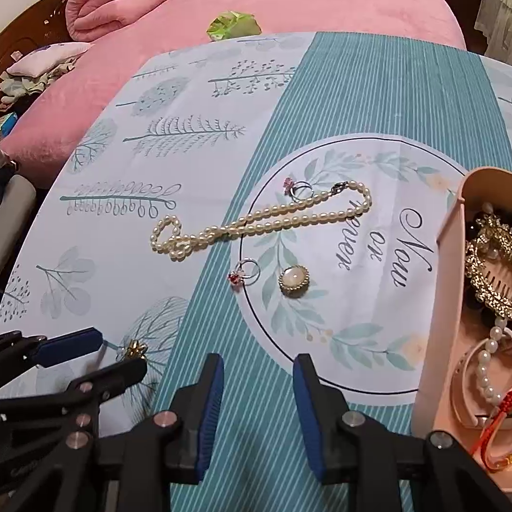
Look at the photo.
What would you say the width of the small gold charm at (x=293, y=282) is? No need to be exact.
2 centimeters
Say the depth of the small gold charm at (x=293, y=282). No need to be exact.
18 centimeters
